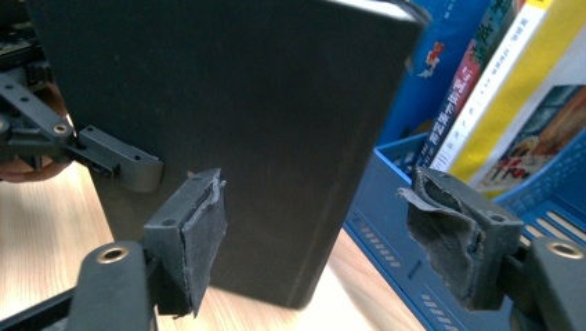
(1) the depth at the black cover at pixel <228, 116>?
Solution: Approx. 0.132 m.
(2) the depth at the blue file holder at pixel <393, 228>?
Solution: Approx. 0.237 m.
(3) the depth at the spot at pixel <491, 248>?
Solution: Approx. 0.068 m.
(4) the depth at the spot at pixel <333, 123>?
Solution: Approx. 0.126 m.
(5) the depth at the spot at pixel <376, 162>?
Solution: Approx. 0.235 m.
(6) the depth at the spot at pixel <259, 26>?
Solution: Approx. 0.109 m.
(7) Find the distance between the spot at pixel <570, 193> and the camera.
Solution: Approx. 0.337 m.
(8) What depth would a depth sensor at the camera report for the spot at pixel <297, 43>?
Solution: Approx. 0.110 m.
